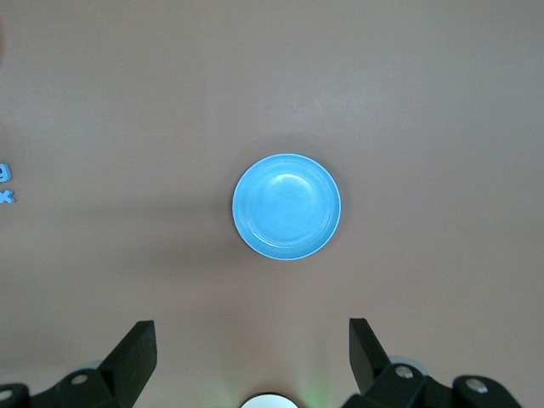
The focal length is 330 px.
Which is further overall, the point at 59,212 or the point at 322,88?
the point at 59,212

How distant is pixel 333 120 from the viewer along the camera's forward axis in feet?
1.935

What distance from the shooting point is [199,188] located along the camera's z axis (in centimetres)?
61.7

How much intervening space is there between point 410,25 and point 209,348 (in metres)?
0.718

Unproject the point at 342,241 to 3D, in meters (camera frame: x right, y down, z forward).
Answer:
(0.132, 0.070, 0.631)

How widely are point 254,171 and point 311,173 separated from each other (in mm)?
103

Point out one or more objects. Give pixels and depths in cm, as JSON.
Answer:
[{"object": "blue plate", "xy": [286, 207], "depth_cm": 61.6}]

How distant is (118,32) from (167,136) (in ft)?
0.634

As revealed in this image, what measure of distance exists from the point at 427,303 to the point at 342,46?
51.5 centimetres

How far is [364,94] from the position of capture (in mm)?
581

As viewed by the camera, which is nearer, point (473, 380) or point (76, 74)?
point (473, 380)

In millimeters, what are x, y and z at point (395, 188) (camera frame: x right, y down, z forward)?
(226, -32, 611)

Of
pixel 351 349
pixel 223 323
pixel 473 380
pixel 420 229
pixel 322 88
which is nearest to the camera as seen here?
pixel 473 380

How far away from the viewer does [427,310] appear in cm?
65.5

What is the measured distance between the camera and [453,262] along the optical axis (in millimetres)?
635

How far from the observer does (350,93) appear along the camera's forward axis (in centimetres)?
58.1

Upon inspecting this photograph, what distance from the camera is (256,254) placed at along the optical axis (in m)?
0.639

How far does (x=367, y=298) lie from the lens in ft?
2.137
